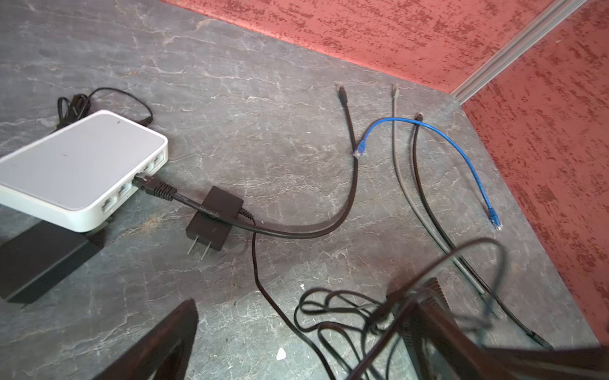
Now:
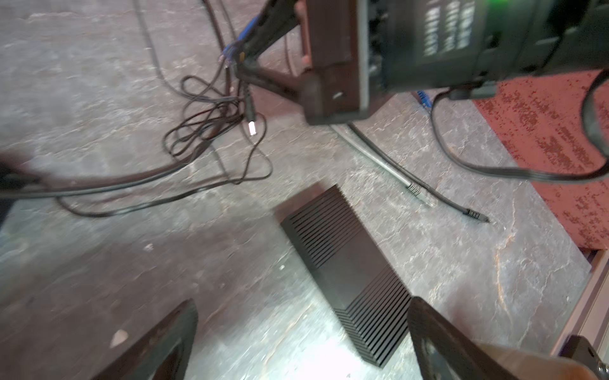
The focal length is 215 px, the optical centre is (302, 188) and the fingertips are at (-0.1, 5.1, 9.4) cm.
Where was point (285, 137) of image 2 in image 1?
[390, 223]
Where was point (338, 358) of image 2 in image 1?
out of view
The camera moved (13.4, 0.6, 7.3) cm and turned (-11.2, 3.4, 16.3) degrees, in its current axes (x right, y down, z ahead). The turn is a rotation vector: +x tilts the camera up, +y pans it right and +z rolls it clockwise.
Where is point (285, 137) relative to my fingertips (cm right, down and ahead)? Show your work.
Same point in image 1: (390, 223)
Lens distortion: small
Corrected for the turn = (390, 223) rotated by (11.2, -3.4, -16.3) degrees = (376, 157)
Disparity in x = 376 - 285 = 91 px
Pixels from centre = 376 - 302 = 74 px
Depth = (focal length · move right - pixels from centre · move ahead) / disparity = (215 · 13.4 - 74 · 7.3) / 91 = (2881 - 540.2) / 91 = 2340.8 / 91 = 25.7 cm
Right of the camera ≈ -2.0 cm
Down from the camera ≈ -5.7 cm
Offset = (right, down, depth) - fingertips = (-2.0, -5.7, 25.7) - (-0.1, 5.1, 9.4) = (-1.9, -10.8, 16.3) cm
Would closing now pinch that exact spot? no
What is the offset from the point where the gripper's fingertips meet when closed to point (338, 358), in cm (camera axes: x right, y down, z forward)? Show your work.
Same point in image 1: out of view, so can't triangulate
Depth by eye ≈ 19.1 cm
Right of the camera ≈ 3.2 cm
Down from the camera ≈ 14.2 cm
Offset = (right, down, depth) - fingertips = (3.2, 14.2, 19.1) - (-0.1, 5.1, 9.4) = (3.3, 9.1, 9.7) cm
Would closing now pinch that exact spot? no
